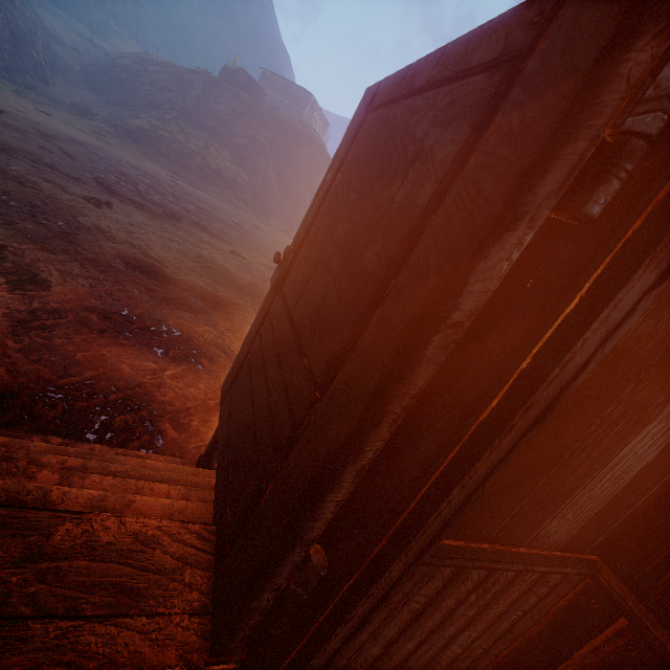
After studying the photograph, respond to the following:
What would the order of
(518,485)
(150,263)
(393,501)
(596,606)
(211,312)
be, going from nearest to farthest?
(393,501)
(518,485)
(596,606)
(211,312)
(150,263)

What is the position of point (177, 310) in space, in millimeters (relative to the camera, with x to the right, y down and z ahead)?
(-2530, -395, 5379)

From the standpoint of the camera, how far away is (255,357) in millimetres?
1979

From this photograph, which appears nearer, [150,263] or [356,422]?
[356,422]

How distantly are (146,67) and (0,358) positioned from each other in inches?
1468

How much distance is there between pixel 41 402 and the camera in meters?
2.78

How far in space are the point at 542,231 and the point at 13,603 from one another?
5.92 ft

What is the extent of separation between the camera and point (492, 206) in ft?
2.35

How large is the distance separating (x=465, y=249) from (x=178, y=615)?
1530 mm

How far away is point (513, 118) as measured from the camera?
75cm

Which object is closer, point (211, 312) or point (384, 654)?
point (384, 654)

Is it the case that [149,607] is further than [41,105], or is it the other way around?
[41,105]

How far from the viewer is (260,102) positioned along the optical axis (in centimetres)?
3366

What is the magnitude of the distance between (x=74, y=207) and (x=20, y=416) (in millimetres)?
6281

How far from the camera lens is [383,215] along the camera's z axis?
3.80ft

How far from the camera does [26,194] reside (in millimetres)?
6398

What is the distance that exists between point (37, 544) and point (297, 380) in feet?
3.49

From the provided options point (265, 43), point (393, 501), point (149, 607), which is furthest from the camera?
point (265, 43)

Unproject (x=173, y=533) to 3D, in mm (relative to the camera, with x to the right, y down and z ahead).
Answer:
(-689, 845, 1428)

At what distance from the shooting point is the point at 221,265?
834 centimetres

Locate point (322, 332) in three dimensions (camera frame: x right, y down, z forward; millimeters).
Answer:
(-45, -10, 1260)

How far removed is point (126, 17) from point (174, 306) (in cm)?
6423

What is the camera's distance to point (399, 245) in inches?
39.2
